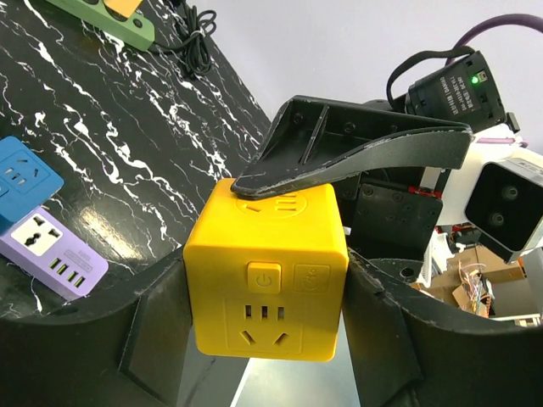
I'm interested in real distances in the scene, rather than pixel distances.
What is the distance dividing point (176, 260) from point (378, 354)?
70 millimetres

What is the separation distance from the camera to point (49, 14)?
46.1cm

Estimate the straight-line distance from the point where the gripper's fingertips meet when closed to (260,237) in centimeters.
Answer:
3.0

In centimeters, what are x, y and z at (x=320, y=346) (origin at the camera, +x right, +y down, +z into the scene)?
(1.9, 5.6, 13.2)

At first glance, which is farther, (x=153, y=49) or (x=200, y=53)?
(x=200, y=53)

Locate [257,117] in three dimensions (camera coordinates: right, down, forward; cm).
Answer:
(-3.6, -21.0, 78.0)

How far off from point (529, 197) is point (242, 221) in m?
0.154

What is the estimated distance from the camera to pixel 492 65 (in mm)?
637

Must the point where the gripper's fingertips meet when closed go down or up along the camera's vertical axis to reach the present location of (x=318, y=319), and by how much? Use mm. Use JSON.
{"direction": "down", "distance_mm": 24}

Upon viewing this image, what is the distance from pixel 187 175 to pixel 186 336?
0.460 m

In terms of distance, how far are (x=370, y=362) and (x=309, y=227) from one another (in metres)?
0.050

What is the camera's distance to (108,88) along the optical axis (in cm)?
49.4

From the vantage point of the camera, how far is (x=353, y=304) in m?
0.117

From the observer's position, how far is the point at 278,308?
12.5 cm

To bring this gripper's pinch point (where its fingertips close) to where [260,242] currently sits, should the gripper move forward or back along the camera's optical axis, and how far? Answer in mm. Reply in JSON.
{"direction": "back", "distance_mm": 31}

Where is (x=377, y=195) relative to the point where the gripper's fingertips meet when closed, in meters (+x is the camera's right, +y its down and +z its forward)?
(0.067, -0.026, 0.058)

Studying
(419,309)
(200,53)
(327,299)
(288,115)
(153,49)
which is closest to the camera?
(419,309)

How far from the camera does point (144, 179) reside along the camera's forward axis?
492 mm

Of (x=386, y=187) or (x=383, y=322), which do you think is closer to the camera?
(x=383, y=322)

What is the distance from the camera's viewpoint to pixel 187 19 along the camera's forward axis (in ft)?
2.250

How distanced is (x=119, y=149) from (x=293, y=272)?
43.8 centimetres

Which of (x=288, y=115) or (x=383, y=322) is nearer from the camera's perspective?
(x=383, y=322)

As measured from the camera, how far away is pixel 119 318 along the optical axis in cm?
7.0

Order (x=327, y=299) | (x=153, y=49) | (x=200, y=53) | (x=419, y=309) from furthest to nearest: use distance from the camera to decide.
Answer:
(x=200, y=53) > (x=153, y=49) > (x=327, y=299) > (x=419, y=309)

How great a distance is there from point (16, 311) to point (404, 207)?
0.375m

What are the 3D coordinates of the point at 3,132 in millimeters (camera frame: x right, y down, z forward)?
(-305, -84, 371)

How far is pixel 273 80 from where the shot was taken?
797 mm
